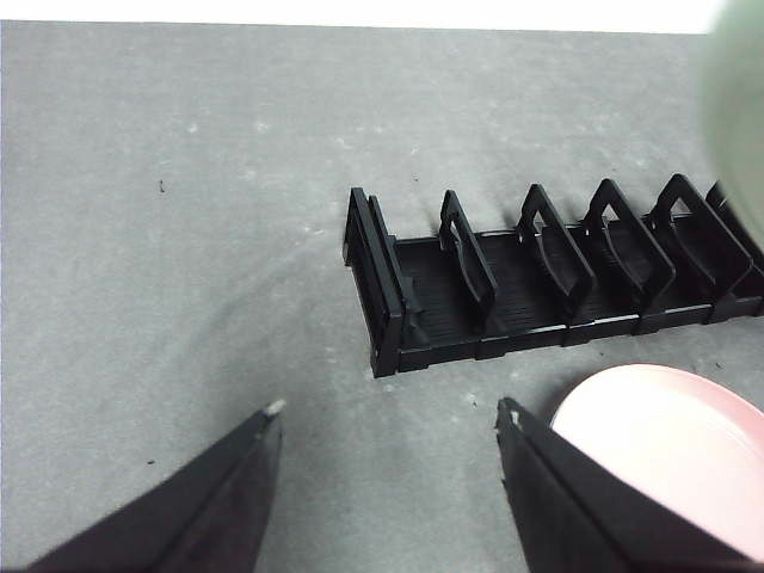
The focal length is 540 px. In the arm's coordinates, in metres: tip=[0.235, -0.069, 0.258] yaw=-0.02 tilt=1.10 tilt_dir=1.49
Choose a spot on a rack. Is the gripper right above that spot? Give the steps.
Rack: at (538, 281)
Spot straight below the gripper: below the picture
Error right in the picture ~ 0.150 m
Error up in the picture ~ 0.251 m
Picture right, in the arm's axes = (cos(yaw), sin(yaw)) = (cos(-0.02), sin(-0.02)) = (1.000, -0.020)
Picture up, in the arm's axes = (-sin(yaw), cos(yaw)) = (0.020, 1.000)
Move = error right * picture right + error up * picture up = 0.150 * (1.000, -0.020) + 0.251 * (0.020, 1.000) = (0.155, 0.248) m
Goal = tip + move = (0.235, -0.069) + (0.155, 0.248) = (0.390, 0.179) m
Distance to move = sqrt(0.155**2 + 0.248**2) = 0.292 m
Lined up (within 0.02 m)? 0.292 >= 0.02, so no
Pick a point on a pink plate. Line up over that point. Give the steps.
Pink plate: at (676, 447)
Spot straight below the gripper: below the picture
Error right in the picture ~ 0.237 m
Error up in the picture ~ 0.120 m
Picture right, in the arm's axes = (cos(yaw), sin(yaw)) = (cos(-0.02), sin(-0.02)) = (1.000, -0.020)
Picture up, in the arm's axes = (-sin(yaw), cos(yaw)) = (0.020, 1.000)
Move = error right * picture right + error up * picture up = 0.237 * (1.000, -0.020) + 0.120 * (0.020, 1.000) = (0.239, 0.115) m
Goal = tip + move = (0.235, -0.069) + (0.239, 0.115) = (0.474, 0.046) m
Distance to move = sqrt(0.239**2 + 0.115**2) = 0.265 m
Lined up already (within 0.02 m)? 0.265 >= 0.02, so no
